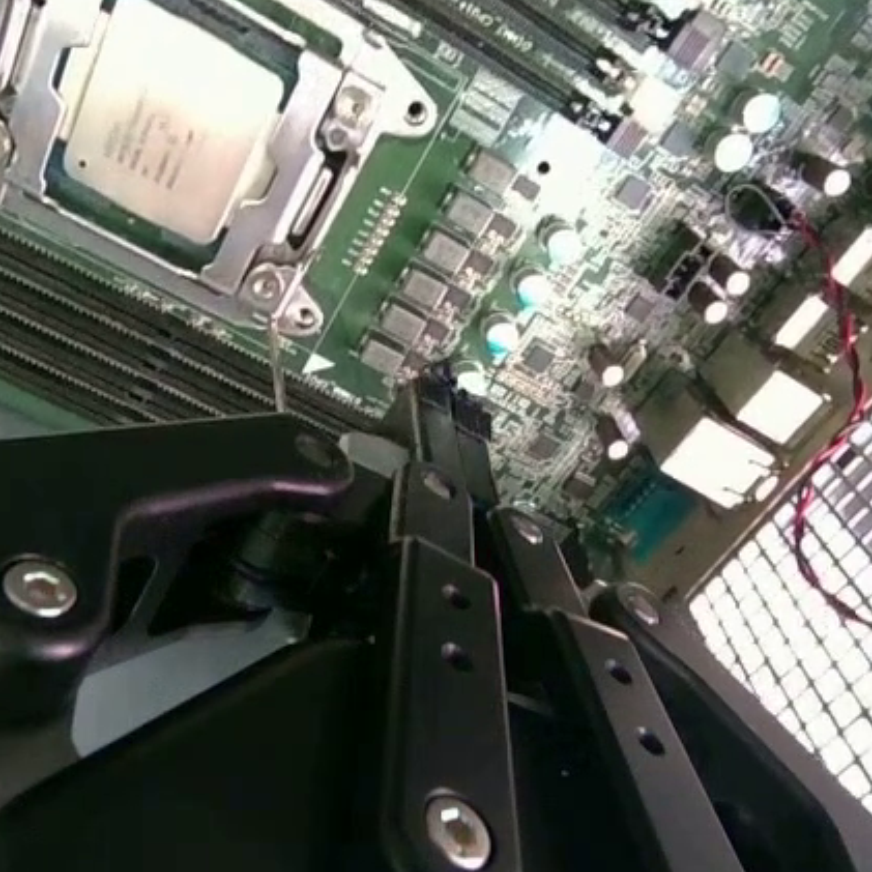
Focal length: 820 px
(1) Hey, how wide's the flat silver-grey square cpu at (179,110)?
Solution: About 0.039 m.
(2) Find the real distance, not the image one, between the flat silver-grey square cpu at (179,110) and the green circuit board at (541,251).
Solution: approx 0.090 m
